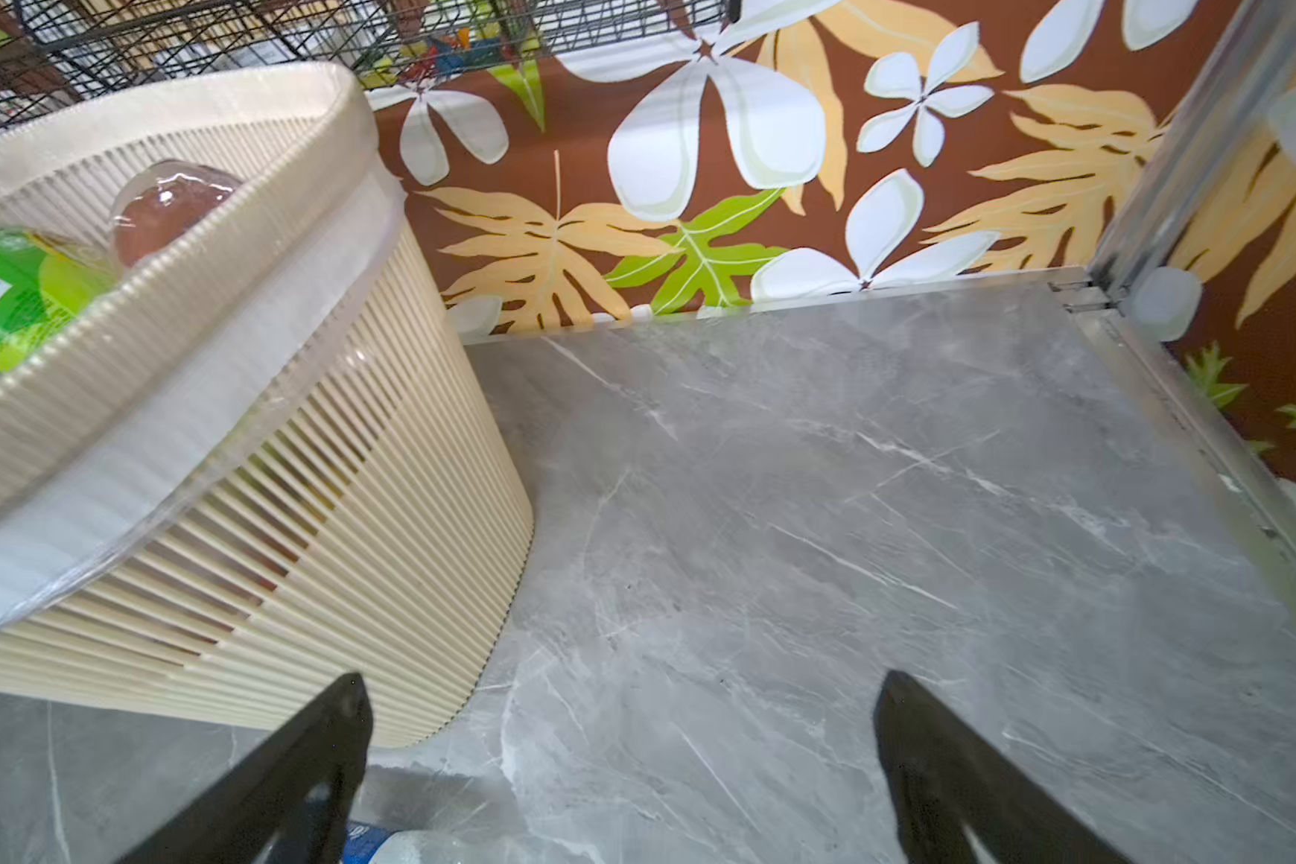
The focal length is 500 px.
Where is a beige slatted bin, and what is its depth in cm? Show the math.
Position in the image: (328, 549)
Edges: (217, 75), (217, 721)
Size in pixels = 721 - 75 = 646 px
Physical size ≈ 28.4 cm
Distance from the camera = focal length · physical size / size in pixels = 500 · 28.4 / 646 = 22.0 cm
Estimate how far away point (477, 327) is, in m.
0.594
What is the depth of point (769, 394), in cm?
44.9
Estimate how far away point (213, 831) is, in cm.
6.3
